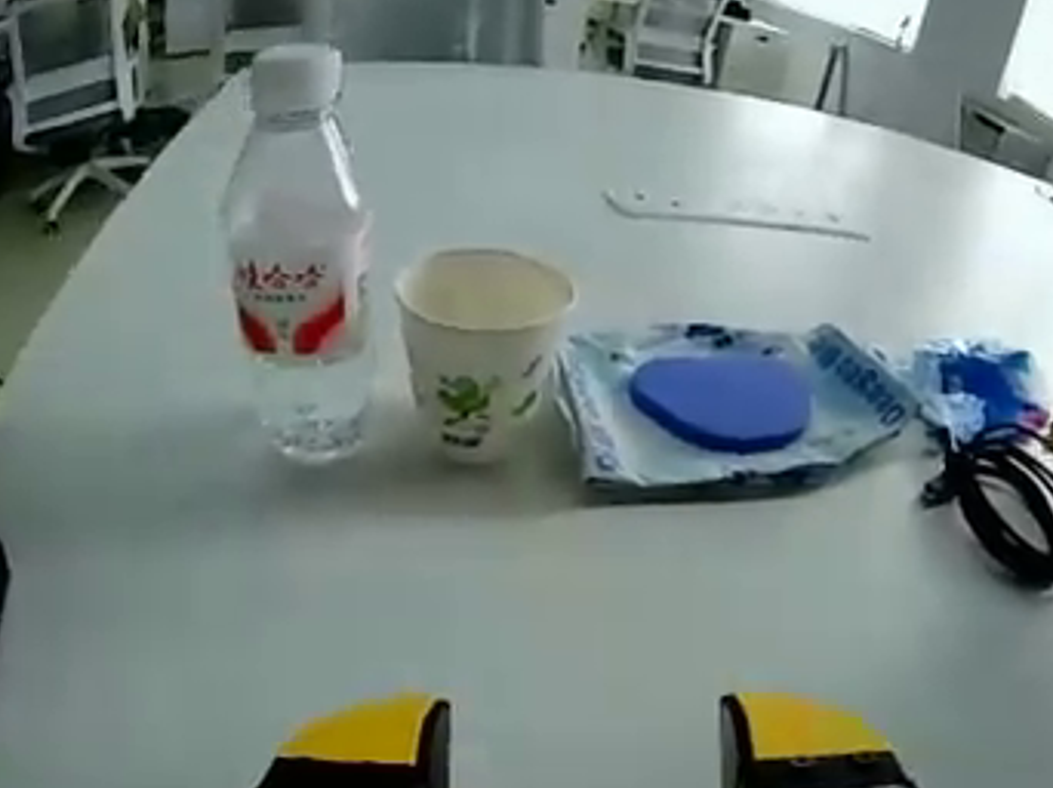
Would shoving the blue tissue pack rightward bring it closer to the middle of the picture?
no

After spinning the image a half circle, would the blue tissue pack lie left or right of centre?
left

With two side-by-side cameras at this spot, which would have the bigger pixel offset between views: the thin white strip or the blue disc?
the blue disc

To guide a person at the camera from the thin white strip to the paper cup, do I say go right or left?
left

Which way, left or right, should the thin white strip be pushed, as seen from the camera, to bring it to the middle of the picture?
left

To narrow the gap between the blue disc and the paper cup by nudging only the paper cup, which side of the paper cup do you touch, left or right, in the camera's view?
left

